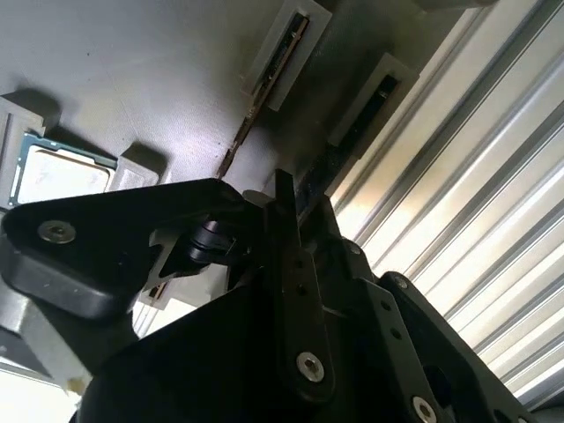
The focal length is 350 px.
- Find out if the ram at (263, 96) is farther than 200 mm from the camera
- nope
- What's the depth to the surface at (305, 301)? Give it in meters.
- 0.078 m
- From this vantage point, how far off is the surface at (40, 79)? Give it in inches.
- 5.3 in
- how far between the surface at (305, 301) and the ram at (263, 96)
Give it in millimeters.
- 72 mm
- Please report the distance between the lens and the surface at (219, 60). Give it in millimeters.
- 133 mm
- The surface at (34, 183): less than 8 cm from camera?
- nope
